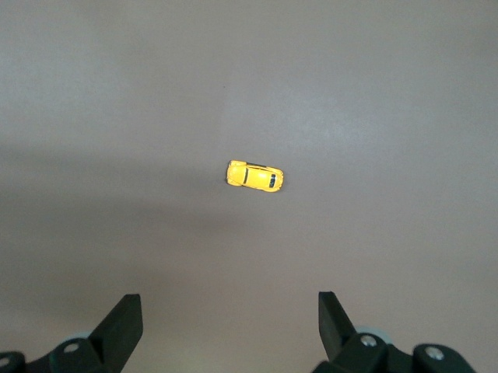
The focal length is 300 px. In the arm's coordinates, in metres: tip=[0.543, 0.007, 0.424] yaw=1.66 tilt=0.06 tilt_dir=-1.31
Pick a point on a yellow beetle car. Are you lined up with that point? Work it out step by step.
Yellow beetle car: at (243, 174)
Going straight down, the gripper lands at: (255, 190)
Error right in the image ≈ -0.021 m
Error up in the image ≈ 0.036 m
Image right, in the arm's axes = (cos(yaw), sin(yaw)) = (cos(1.66), sin(1.66)) = (-0.089, 0.996)
Image up, in the arm's axes = (-sin(yaw), cos(yaw)) = (-0.996, -0.089)
Move = error right · image right + error up · image up = -0.021 · (-0.089, 0.996) + 0.036 · (-0.996, -0.089) = (-0.034, -0.024) m
Target = tip + move = (0.543, 0.007) + (-0.034, -0.024) = (0.509, -0.017) m
Length of the move = √((-0.034)² + (-0.024)²) = 0.042 m
Lined up (within 0.02 m)? 0.042 ≥ 0.02, so no
